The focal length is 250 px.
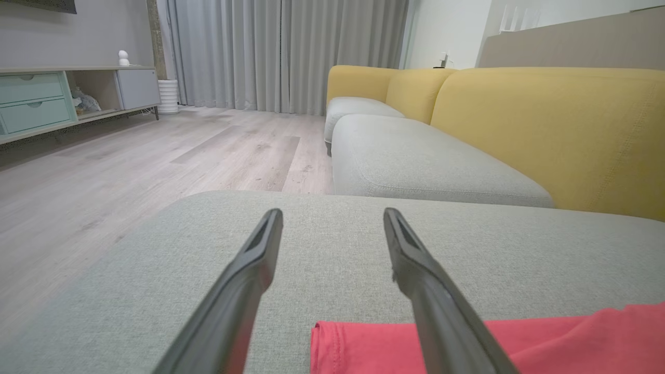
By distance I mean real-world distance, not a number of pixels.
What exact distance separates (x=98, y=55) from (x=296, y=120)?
188.2cm

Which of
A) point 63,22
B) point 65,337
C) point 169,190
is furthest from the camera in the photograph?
point 63,22

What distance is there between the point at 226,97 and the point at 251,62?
0.583 metres

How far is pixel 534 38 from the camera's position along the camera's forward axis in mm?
1174

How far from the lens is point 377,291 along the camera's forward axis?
0.251m

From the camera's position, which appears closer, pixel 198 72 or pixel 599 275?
pixel 599 275

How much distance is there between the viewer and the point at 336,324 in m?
0.201

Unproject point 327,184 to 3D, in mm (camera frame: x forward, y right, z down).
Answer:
(1425, -28, -76)

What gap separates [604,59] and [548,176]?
560mm

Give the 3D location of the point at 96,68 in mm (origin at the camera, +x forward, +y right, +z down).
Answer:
(1734, -1686, -933)

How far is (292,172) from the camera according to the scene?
154.2 cm

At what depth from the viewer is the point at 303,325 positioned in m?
0.214

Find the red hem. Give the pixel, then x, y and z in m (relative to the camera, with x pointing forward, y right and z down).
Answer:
(353, 348), at (0.185, 0.016, 0.111)

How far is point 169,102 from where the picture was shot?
8.993 feet

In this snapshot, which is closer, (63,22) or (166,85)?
(63,22)

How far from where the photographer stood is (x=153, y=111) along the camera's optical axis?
2.761 metres

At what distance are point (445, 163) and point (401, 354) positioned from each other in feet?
2.071

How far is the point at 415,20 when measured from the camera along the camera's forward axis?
284.9 centimetres
